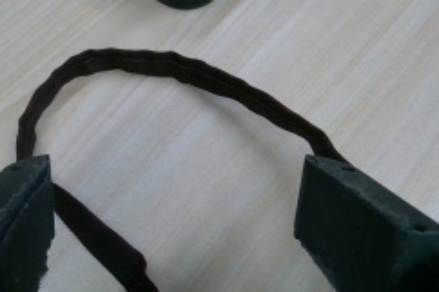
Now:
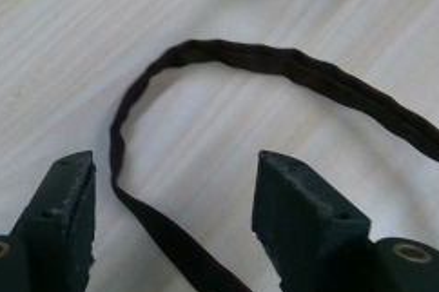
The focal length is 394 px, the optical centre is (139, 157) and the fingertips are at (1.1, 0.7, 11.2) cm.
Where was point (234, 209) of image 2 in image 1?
[127, 186]
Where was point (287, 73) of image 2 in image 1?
[174, 74]
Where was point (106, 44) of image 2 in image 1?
[28, 61]
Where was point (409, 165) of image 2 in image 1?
[272, 141]
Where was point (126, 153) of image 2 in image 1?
[37, 144]
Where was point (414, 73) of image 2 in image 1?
[279, 69]
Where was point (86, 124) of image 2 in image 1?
[7, 124]
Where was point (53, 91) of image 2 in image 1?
out of view
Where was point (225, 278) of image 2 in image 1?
[110, 236]
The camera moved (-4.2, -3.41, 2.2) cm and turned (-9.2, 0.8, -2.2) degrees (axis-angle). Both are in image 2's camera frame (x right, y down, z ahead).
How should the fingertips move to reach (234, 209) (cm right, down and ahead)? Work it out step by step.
Same point in image 1: (127, 186)
Lens distortion: small
Without the rotation = (127, 186) rotated by (9.2, -0.8, 2.2) degrees = (122, 122)
Shift in x = 122 - 234 = -112 px
Pixels from centre = 122 - 139 = -17 px
Depth = (focal length * move right - pixels from centre * move ahead) / shift = (394 * (-4.2) - (-17) * 2.2) / (-112) = (-1654.8 - (-37.4)) / (-112) = -1617.4 / (-112) = 14.4 cm
Right of the camera = (x - centre x) * depth / focal length = (234 - 139) * 14.4 / 394 = 3.5 cm
Down from the camera = (y - centre y) * depth / focal length = (209 - 157) * 14.4 / 394 = 1.9 cm
Offset = (right, down, depth) - fingertips = (3.5, 1.9, 14.4) - (1.1, 0.7, 11.2) = (2.4, 1.2, 3.2) cm
Between the fingers? no
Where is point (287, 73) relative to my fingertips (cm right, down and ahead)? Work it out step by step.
Same point in image 1: (174, 74)
Lens distortion: small
Without the rotation = (174, 74) rotated by (9.2, -0.8, 2.2) degrees = (175, 7)
Shift in x = 175 - 287 = -112 px
Pixels from centre = 175 - 139 = 36 px
Depth = (focal length * move right - pixels from centre * move ahead) / shift = (394 * (-4.2) - 36 * 2.2) / (-112) = (-1654.8 - 79.2) / (-112) = -1734 / (-112) = 15.5 cm
Right of the camera = (x - centre x) * depth / focal length = (287 - 139) * 15.5 / 394 = 5.8 cm
Down from the camera = (y - centre y) * depth / focal length = (73 - 157) * 15.5 / 394 = -3.3 cm
Offset = (right, down, depth) - fingertips = (5.8, -3.3, 15.5) - (1.1, 0.7, 11.2) = (4.7, -4.0, 4.3) cm
Between the fingers? no
